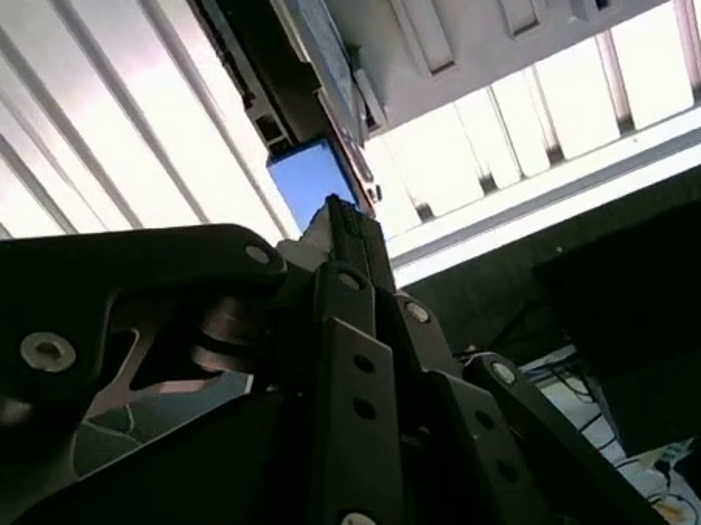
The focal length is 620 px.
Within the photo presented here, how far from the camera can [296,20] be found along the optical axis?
182 millimetres

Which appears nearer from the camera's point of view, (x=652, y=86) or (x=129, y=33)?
(x=129, y=33)

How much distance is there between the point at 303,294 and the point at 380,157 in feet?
0.820

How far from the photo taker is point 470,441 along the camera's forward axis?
87 millimetres

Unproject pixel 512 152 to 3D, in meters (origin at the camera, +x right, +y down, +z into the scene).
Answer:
(0.091, -0.062, 0.360)

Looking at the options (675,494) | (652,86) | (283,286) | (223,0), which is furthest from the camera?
(675,494)

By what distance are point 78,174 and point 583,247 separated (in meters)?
1.199

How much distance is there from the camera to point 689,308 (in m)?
1.088

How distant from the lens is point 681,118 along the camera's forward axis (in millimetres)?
352

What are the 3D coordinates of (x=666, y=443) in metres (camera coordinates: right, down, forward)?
(0.563, 0.325, 1.131)

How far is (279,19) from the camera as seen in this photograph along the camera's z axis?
16.9 centimetres

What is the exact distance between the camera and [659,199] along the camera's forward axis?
1.302m

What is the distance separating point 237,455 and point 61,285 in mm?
34

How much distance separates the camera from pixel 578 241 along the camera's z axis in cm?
134.6

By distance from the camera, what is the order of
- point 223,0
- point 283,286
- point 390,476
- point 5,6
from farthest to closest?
point 5,6
point 223,0
point 283,286
point 390,476

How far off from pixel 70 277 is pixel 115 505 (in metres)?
0.036

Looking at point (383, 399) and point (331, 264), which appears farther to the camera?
point (331, 264)

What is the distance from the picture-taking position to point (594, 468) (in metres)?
0.103

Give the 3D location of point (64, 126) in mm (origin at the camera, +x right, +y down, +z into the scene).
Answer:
(-161, -77, 336)

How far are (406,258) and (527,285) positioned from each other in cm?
106.8

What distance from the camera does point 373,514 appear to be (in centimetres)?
6.8

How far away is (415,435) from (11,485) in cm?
5.8

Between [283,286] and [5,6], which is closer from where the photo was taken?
[283,286]
